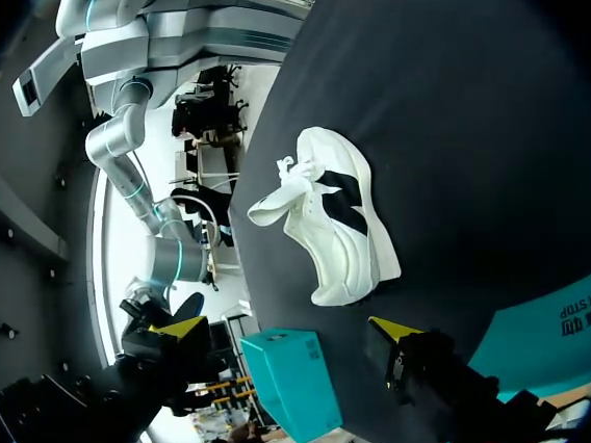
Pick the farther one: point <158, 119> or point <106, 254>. Point <158, 119>.
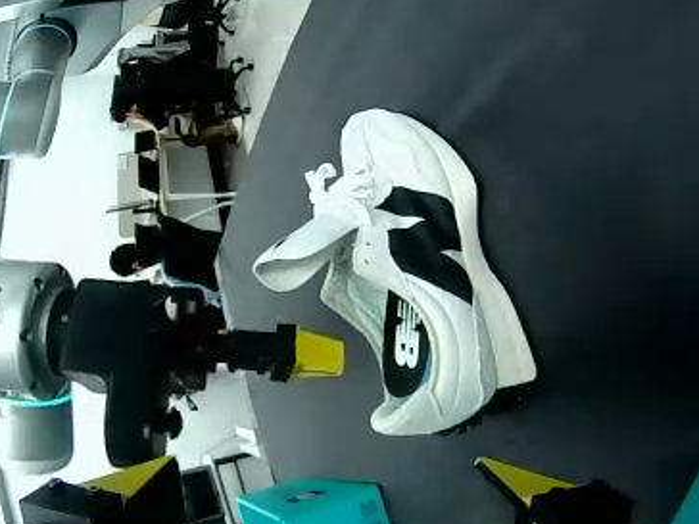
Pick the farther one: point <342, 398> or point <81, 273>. Point <81, 273>.
